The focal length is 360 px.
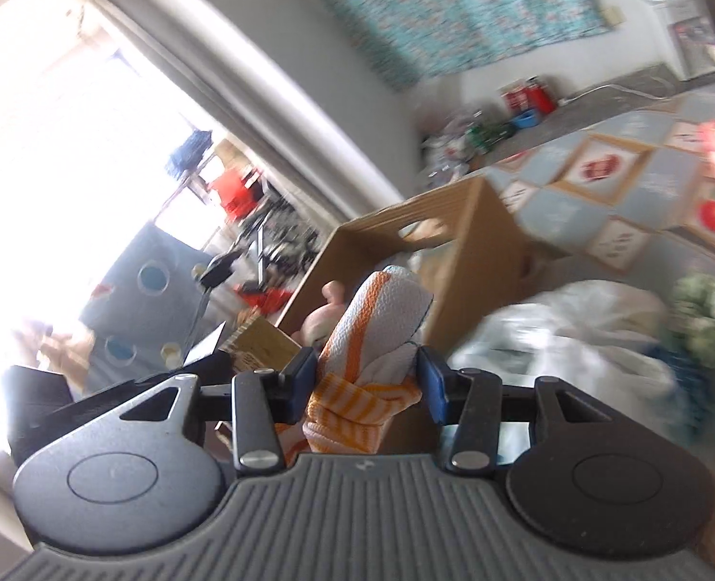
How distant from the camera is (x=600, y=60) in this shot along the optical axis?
1.13m

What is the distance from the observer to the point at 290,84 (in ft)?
4.64

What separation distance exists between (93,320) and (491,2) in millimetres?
2966

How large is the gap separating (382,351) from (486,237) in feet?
0.88

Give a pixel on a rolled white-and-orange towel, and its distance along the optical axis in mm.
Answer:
(380, 323), 131 mm

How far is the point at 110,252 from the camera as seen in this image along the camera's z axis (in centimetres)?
229.3

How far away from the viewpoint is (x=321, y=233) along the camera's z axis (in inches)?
79.82

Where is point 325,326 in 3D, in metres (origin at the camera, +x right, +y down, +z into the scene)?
(-0.041, 0.046, 0.458)

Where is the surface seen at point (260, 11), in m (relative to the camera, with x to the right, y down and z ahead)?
(-0.485, -1.341, 1.314)

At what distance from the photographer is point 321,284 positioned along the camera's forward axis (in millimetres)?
545

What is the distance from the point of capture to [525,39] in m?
1.24

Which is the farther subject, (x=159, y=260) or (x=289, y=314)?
(x=159, y=260)

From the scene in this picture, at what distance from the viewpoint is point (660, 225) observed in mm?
268

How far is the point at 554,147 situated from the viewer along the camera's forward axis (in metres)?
0.49

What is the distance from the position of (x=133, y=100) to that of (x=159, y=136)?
1.438 feet

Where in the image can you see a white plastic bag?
(576, 333)

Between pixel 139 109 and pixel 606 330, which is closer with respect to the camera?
pixel 606 330

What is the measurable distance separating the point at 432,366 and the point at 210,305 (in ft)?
8.97

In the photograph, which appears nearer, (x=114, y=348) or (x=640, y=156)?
(x=640, y=156)
